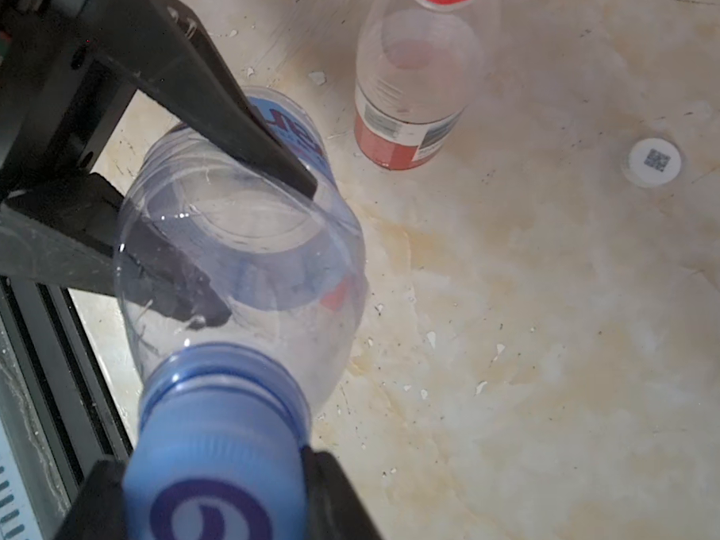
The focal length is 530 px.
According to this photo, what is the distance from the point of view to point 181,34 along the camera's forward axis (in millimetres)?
126

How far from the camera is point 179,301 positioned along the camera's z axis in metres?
0.12

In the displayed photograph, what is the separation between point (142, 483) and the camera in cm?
8.1

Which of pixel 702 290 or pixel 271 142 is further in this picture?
pixel 702 290

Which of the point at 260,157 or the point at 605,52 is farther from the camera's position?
the point at 605,52

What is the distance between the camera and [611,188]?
0.42 metres

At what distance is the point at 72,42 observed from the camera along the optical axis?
12.1 centimetres

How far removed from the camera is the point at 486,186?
417 millimetres

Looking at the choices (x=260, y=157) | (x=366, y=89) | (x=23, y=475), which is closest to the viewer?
(x=260, y=157)

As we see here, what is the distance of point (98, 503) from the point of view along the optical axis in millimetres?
78

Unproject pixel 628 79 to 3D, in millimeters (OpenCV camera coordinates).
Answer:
(179, -127, 424)

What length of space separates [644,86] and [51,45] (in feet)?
1.35

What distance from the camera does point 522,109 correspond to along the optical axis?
0.42m

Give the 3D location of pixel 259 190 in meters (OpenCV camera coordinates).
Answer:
(-0.028, -0.020, 0.145)

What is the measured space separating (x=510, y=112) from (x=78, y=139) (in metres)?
0.33

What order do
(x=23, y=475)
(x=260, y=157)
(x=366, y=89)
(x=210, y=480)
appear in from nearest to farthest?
1. (x=210, y=480)
2. (x=260, y=157)
3. (x=366, y=89)
4. (x=23, y=475)

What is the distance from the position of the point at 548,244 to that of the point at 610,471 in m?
0.14

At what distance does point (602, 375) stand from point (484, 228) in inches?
4.33

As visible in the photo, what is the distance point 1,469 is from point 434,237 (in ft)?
1.24

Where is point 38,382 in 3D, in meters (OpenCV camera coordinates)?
(-0.258, 0.088, 0.398)

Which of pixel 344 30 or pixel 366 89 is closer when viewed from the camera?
pixel 366 89

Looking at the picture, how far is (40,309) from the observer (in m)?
0.40

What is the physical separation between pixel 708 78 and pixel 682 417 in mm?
208
